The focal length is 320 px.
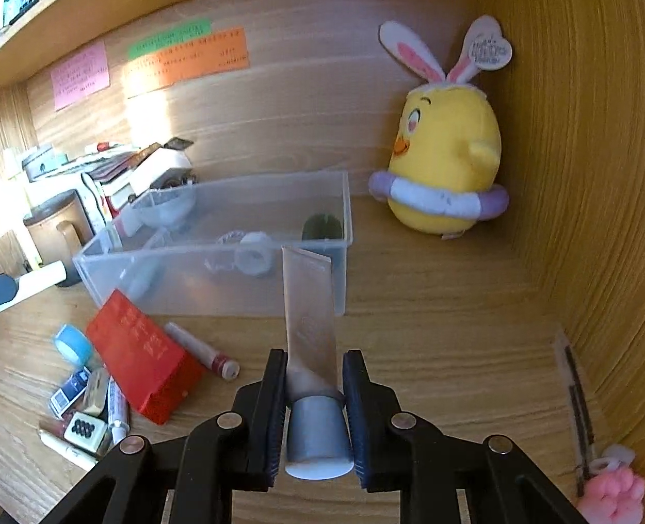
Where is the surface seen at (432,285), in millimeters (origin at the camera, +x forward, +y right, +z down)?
(285, 103, 21)

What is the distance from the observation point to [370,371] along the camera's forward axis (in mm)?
213

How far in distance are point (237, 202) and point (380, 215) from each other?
0.183 meters

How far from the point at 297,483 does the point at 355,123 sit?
1.375 ft

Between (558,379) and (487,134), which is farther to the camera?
(487,134)

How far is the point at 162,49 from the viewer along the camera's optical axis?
351 mm

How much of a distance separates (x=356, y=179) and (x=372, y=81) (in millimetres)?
148

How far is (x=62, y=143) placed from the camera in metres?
0.423

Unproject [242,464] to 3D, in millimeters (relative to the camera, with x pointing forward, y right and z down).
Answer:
(63, -19, 48)

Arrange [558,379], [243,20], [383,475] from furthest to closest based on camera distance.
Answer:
1. [243,20]
2. [558,379]
3. [383,475]

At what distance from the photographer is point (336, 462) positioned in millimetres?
75

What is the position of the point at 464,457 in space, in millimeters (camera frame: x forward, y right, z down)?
(63, 36, 48)

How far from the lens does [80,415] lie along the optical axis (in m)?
0.162

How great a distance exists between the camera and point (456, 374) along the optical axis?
0.202 m

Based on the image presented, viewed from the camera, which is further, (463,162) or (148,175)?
(148,175)

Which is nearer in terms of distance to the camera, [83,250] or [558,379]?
[558,379]

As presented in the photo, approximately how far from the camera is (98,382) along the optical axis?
0.184 m

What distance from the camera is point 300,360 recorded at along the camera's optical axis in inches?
4.35

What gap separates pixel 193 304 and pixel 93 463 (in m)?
0.163

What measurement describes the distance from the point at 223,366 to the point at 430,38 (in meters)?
0.446

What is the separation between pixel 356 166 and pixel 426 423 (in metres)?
0.418

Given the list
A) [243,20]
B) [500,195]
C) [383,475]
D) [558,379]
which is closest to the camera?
[383,475]

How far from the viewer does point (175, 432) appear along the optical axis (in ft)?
0.575
